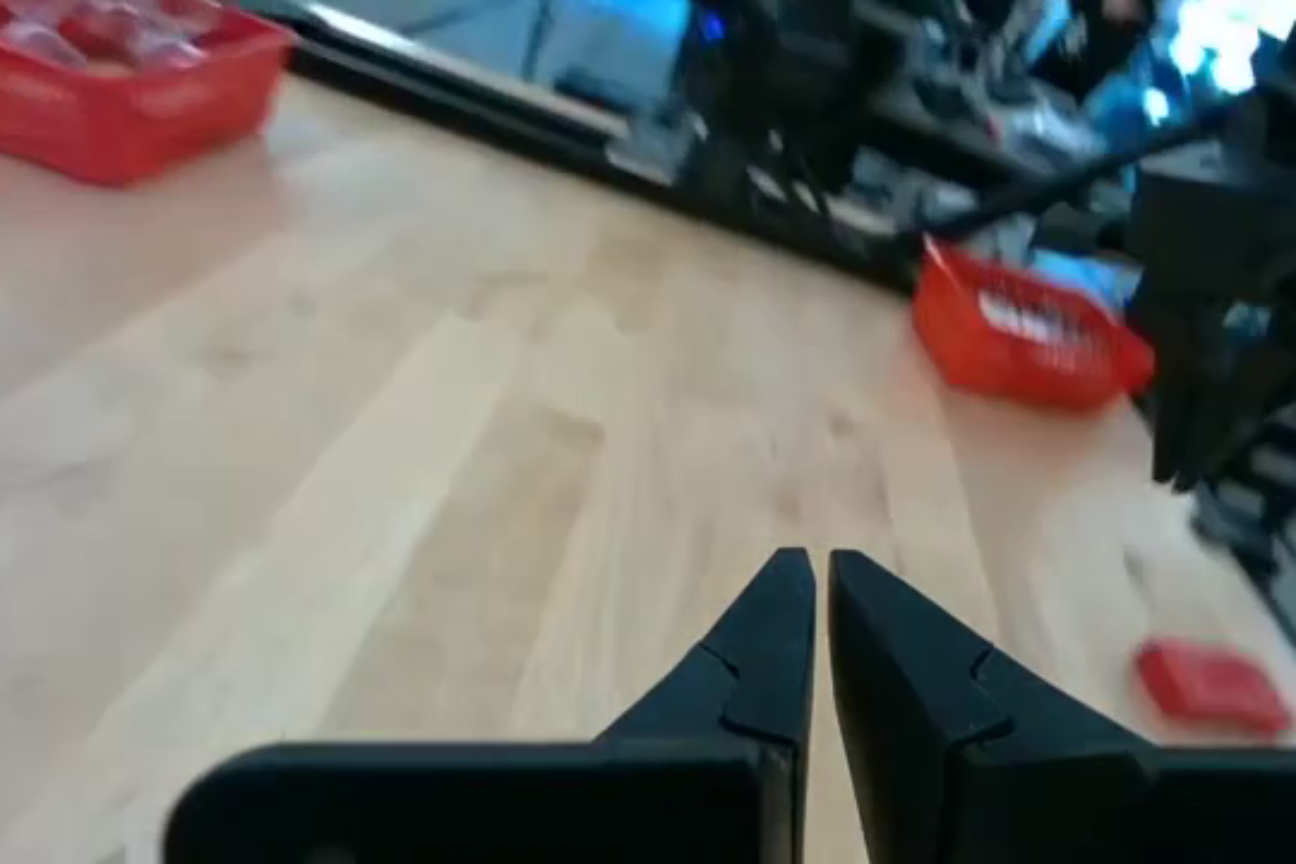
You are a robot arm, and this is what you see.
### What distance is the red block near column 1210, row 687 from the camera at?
33.0 centimetres

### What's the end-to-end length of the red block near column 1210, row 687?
6.4 centimetres

